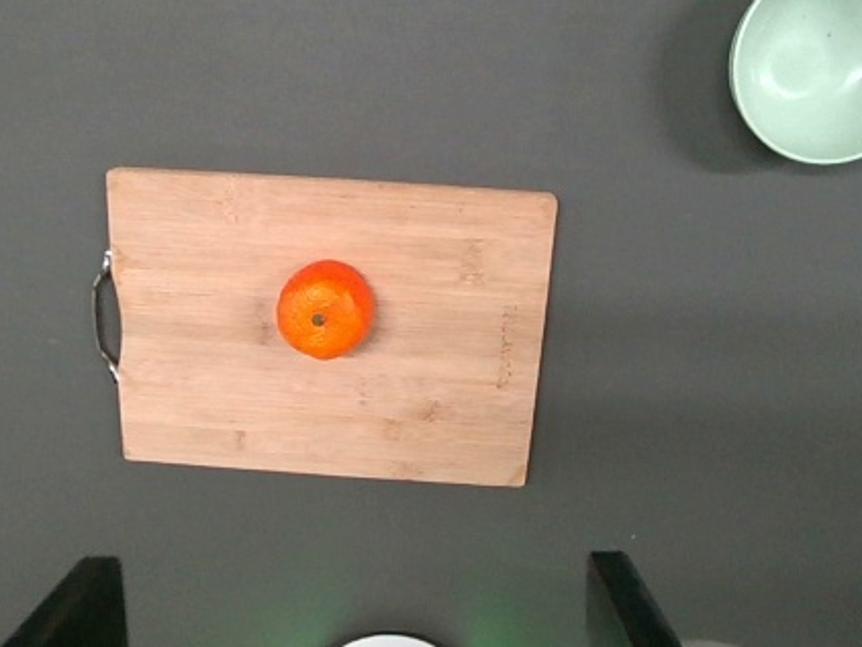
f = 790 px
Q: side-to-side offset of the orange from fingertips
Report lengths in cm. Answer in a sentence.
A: The lateral offset of the orange from the gripper fingertips is 4.6cm to the left.
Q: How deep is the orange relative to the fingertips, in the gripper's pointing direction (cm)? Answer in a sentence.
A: Along the gripper's pointing direction, the orange lies ahead of the fingertips by 38.5cm.
